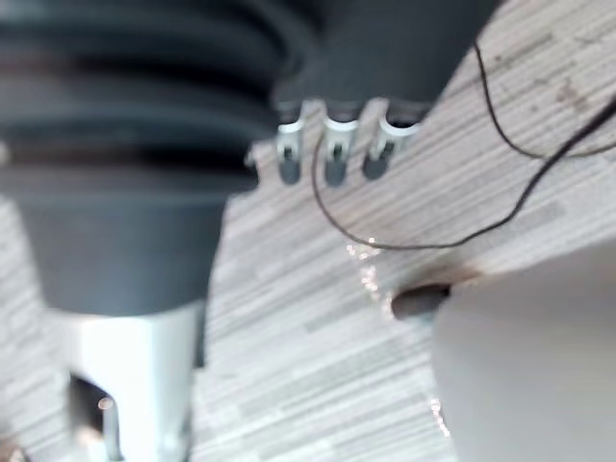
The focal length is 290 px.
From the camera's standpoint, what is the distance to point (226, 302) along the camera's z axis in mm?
625

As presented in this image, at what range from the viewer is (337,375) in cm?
55.1

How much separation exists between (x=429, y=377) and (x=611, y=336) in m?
0.459

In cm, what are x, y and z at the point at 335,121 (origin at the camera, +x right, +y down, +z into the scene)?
(1.6, -5.5, 13.3)

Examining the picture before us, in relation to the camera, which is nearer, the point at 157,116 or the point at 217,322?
the point at 157,116

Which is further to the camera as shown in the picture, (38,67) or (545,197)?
(545,197)

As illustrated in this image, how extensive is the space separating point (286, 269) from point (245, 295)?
10.4 centimetres

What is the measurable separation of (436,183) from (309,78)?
1.719 feet

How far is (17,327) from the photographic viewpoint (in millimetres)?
813

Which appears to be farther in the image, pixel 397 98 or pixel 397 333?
pixel 397 333

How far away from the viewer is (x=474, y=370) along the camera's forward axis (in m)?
0.185

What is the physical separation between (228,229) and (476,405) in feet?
1.821

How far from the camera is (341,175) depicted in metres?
0.178

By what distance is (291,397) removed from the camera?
568 millimetres

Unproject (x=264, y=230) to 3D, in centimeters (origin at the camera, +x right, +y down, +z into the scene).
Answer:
(-7.7, -2.5, 61.9)

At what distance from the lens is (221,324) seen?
623 mm

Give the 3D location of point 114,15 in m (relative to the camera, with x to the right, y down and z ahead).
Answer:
(-0.025, -0.030, 0.038)

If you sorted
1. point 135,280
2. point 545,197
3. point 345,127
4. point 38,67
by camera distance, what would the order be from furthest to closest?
point 545,197 → point 345,127 → point 135,280 → point 38,67

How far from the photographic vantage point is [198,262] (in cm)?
7.3

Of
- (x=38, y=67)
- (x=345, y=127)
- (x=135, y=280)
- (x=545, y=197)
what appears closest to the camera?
(x=38, y=67)

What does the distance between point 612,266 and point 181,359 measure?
18.7 cm

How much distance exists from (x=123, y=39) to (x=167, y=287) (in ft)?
0.153

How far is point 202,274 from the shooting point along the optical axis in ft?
0.251
